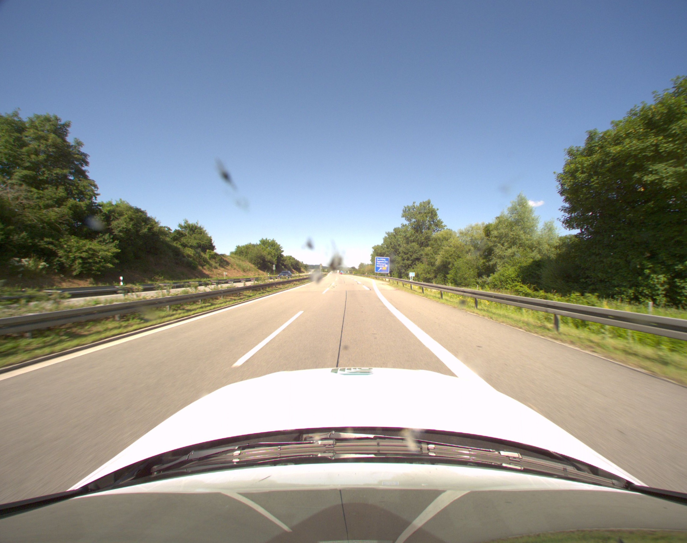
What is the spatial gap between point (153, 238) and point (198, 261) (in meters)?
13.2

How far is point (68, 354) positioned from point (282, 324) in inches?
176

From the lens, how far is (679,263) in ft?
44.7

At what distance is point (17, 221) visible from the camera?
74.5 ft

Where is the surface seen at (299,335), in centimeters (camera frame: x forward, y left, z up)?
(634, 119, -160)

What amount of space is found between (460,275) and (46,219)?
4855 centimetres

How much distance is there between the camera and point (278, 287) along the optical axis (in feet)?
78.4

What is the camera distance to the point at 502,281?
30.8 meters

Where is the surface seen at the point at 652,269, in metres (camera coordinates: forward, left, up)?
(15.09, -17.83, 0.02)

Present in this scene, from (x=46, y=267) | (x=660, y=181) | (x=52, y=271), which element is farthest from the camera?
(x=52, y=271)

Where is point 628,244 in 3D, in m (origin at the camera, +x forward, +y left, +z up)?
(15.81, -17.24, 1.52)

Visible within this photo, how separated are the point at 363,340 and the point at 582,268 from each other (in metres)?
24.5

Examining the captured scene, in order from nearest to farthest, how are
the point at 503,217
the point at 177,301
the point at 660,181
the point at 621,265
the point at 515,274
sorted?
the point at 177,301 < the point at 660,181 < the point at 621,265 < the point at 515,274 < the point at 503,217

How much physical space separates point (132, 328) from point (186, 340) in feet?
7.20

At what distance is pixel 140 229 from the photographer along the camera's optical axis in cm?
3012

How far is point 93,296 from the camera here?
807 cm

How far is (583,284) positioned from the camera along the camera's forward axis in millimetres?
20524

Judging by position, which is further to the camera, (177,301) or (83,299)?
(177,301)

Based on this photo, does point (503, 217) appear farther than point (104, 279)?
Yes

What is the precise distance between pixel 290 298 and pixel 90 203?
26.4 metres

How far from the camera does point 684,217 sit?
1305 cm

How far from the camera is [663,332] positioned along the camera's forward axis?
395cm

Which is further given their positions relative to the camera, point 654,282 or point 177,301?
point 654,282
